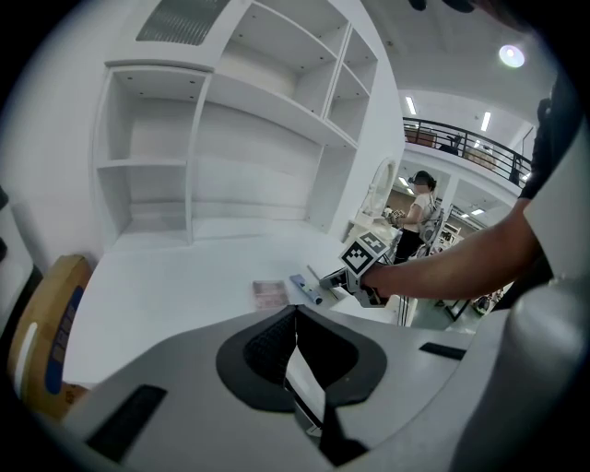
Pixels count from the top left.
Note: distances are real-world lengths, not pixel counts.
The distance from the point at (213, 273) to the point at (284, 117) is 636 millimeters.
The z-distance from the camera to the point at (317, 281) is 410 millimeters.
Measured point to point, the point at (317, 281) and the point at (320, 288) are 27 millimeters apart.
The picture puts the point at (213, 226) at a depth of 535 millimeters.
